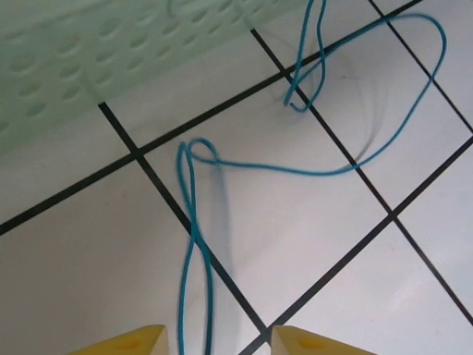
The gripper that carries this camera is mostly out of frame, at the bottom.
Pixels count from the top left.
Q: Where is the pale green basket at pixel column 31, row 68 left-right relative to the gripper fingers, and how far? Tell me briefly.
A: From here, 6cm left.
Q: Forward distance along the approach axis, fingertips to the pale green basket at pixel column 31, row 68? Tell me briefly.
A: Still 5cm.
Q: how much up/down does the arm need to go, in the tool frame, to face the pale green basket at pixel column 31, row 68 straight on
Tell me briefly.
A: Target offset 6cm up.
